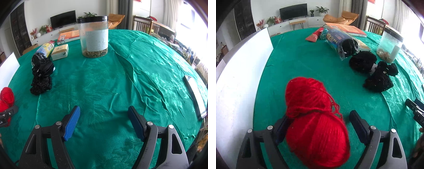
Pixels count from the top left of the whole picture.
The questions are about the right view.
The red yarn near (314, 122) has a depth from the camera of 2.7 inches.
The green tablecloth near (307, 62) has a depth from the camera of 7.2 inches.
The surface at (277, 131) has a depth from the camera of 2.5 inches.
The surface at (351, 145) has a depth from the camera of 3.5 inches.
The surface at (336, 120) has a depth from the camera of 2.9 inches.
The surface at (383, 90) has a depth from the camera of 5.1 inches.
